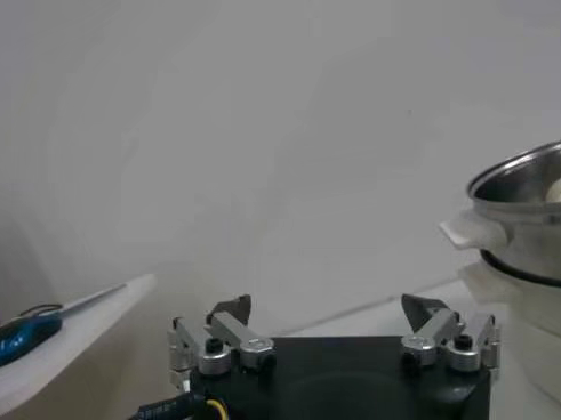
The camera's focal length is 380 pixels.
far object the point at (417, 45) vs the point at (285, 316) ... the point at (285, 316)
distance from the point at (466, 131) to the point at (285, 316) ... 18.8 inches
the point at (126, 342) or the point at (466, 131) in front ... the point at (466, 131)
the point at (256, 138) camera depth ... 26.6 inches
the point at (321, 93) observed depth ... 25.6 inches
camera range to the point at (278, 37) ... 25.3 inches
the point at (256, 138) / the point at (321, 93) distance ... 5.5 inches
